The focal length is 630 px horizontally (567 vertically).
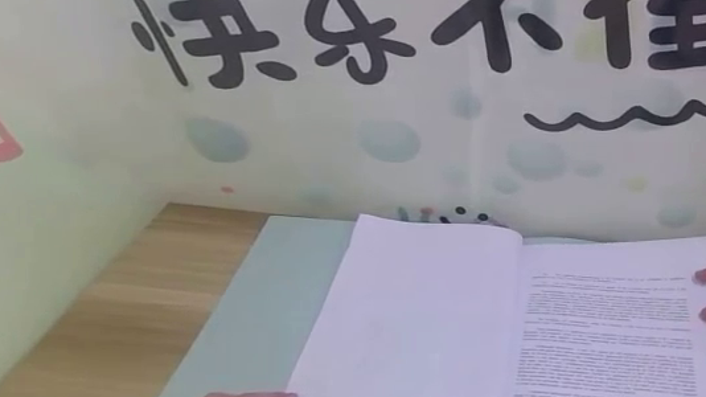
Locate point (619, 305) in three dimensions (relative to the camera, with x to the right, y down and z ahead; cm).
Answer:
(25.3, 11.6, 57.6)

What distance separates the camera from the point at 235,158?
72.1cm

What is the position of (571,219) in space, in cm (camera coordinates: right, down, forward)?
(22.8, 2.6, 64.2)

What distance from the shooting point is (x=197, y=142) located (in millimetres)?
715

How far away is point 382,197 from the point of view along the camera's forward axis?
718 millimetres

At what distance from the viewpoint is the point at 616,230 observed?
2.073ft

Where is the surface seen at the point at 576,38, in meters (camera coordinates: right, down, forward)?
(0.179, -0.145, 0.486)

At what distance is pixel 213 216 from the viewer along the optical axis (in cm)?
82.7

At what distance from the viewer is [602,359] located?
21.06 inches

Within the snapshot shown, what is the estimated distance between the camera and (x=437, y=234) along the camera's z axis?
0.69 meters

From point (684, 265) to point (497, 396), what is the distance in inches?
9.33

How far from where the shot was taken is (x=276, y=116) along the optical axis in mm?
658

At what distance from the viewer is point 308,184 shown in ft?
2.40
